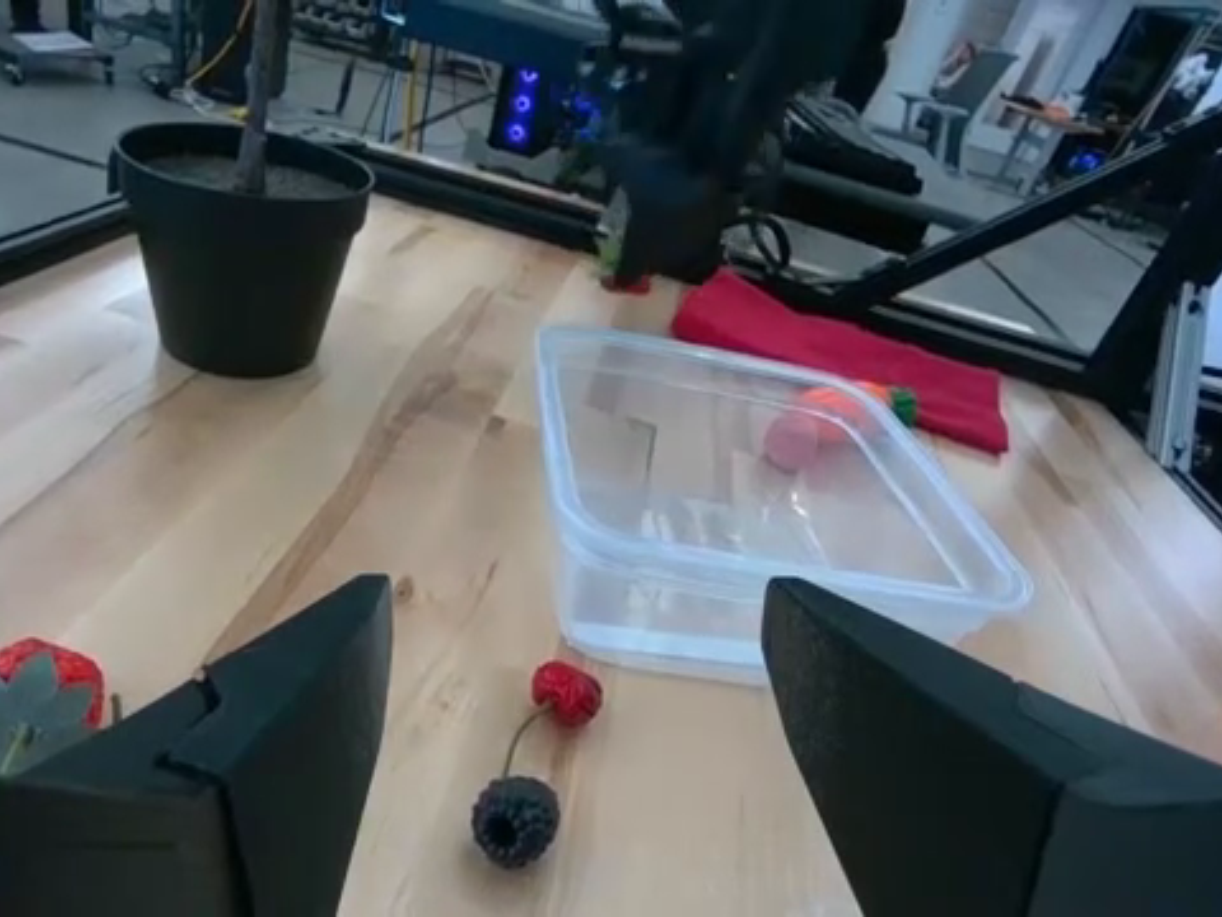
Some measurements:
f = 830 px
In this image, the depth of the potted plant is roughly 35 centimeters.
Along the camera's viewing axis, the dark berry is 23 centimeters out.
As the crow flies, the dark berry seen at 518,811 to the potted plant seen at 248,199 is 27 centimeters.
